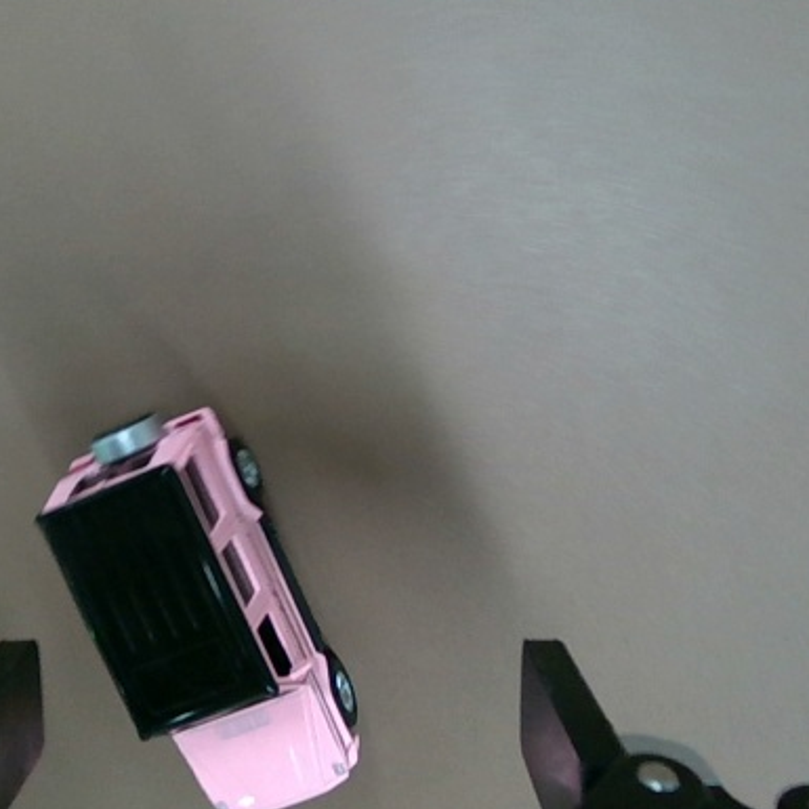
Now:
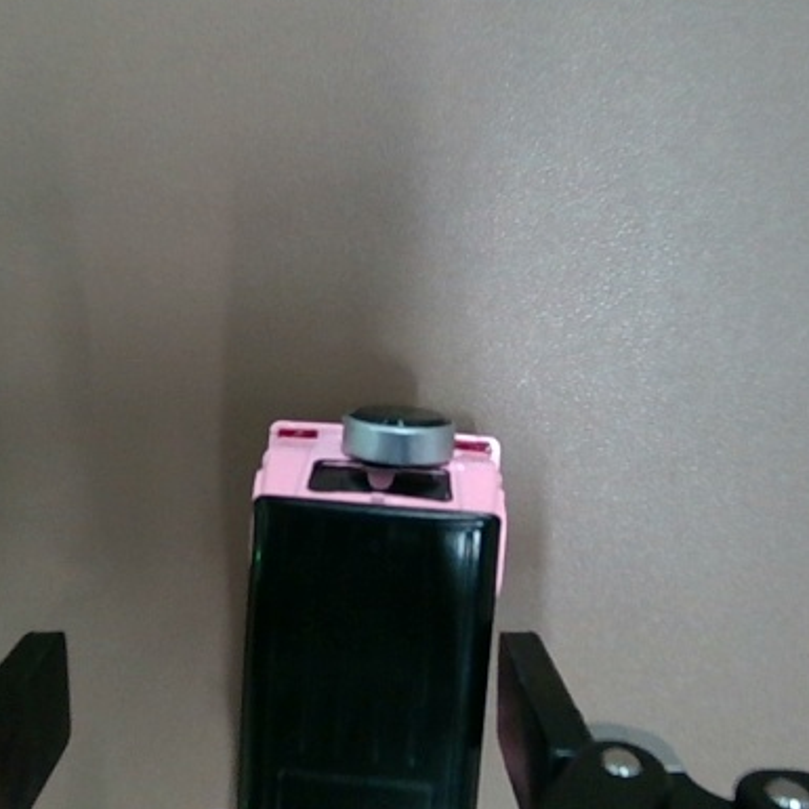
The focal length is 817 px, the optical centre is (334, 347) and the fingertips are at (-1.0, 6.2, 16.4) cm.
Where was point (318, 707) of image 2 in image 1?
[131, 622]
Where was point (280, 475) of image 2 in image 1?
[56, 498]
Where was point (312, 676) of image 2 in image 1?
[119, 606]
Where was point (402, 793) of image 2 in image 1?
[203, 648]
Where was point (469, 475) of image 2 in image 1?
[168, 444]
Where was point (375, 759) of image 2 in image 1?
[176, 636]
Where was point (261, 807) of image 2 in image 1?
[134, 698]
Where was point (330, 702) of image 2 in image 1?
[137, 617]
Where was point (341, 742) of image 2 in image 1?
[155, 637]
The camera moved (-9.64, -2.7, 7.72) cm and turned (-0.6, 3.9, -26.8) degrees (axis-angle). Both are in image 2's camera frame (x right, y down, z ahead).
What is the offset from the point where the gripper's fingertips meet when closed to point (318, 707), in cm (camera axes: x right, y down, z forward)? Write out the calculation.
Match in image 1: (131, 622)
Lens distortion: small
Without the rotation = (131, 622) rotated by (0.6, -3.9, 26.8) degrees = (-30, 483)
Shift in x = -30 − 318 = -348 px
Pixels from centre = -30 − 334 = -364 px
Depth = (focal length × move right − pixels from centre × move ahead) / shift = (817 × (-9.64) − (-364) × 7.72) / (-348) = (-7875.88 − (-2810.08)) / (-348) = -5065.8 / (-348) = 14.6 cm
Right of the camera = (x − centre x) × depth / focal length = (318 − 334) × 14.6 / 817 = -0.3 cm
Down from the camera = (y − centre y) × depth / focal length = (707 − 347) × 14.6 / 817 = 6.4 cm
From the fingertips = (right, down, depth) − fingertips = (-0.3, 6.4, 14.6) − (-1.0, 6.2, 16.4) = (0.7, 0.2, -1.8) cm
Would the fingertips close on that exact spot? yes
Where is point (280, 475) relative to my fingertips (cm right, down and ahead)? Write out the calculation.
Match in image 1: (56, 498)
Lens distortion: small
Without the rotation = (56, 498) rotated by (0.6, -3.9, 26.8) degrees = (-43, 335)
Shift in x = -43 − 280 = -323 px
Pixels from centre = -43 − 334 = -377 px
Depth = (focal length × move right − pixels from centre × move ahead) / shift = (817 × (-9.64) − (-377) × 7.72) / (-323) = (-7875.88 − (-2910.44)) / (-323) = -4965.44 / (-323) = 15.4 cm
Right of the camera = (x − centre x) × depth / focal length = (280 − 334) × 15.4 / 817 = -1.0 cm
Down from the camera = (y − centre y) × depth / focal length = (475 − 347) × 15.4 / 817 = 2.4 cm
From the fingertips = (right, down, depth) − fingertips = (-1.0, 2.4, 15.4) − (-1.0, 6.2, 16.4) = (0.0, -3.8, -1.0) cm
Would the fingertips close on that exact spot? no
